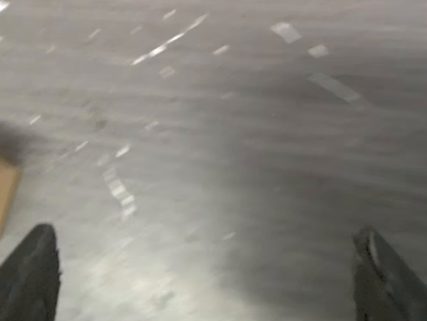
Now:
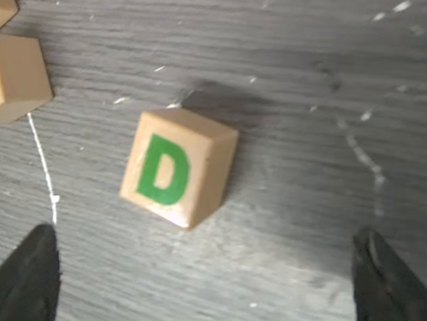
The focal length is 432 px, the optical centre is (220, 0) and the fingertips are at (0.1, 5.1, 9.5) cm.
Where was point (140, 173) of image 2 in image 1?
out of view
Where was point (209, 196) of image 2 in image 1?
out of view
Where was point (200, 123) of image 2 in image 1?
out of view
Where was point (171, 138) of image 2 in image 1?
out of view
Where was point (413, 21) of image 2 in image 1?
[164, 64]
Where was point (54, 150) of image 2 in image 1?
out of view
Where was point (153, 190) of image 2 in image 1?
out of view
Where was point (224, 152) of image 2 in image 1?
out of view
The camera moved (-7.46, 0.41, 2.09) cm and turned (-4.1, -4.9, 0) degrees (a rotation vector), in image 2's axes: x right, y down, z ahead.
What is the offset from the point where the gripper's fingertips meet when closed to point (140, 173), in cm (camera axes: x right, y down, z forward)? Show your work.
Same point in image 1: out of view, so can't triangulate
Estimated depth ~ 14.8 cm
Right of the camera ~ -2.8 cm
Down from the camera ~ 5.5 cm
Offset = (right, down, depth) - fingertips = (-2.8, 5.5, 14.8) - (0.1, 5.1, 9.5) = (-2.9, 0.4, 5.3) cm
If I closed now, would that point be between the fingertips? no
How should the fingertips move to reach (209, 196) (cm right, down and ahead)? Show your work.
Same point in image 1: out of view, so can't triangulate
Estimated depth ~ 15.1 cm
Right of the camera ~ -0.4 cm
Down from the camera ~ 6.4 cm
Offset = (right, down, depth) - fingertips = (-0.4, 6.4, 15.1) - (0.1, 5.1, 9.5) = (-0.5, 1.3, 5.6) cm
If I closed now, would that point be between the fingertips? no
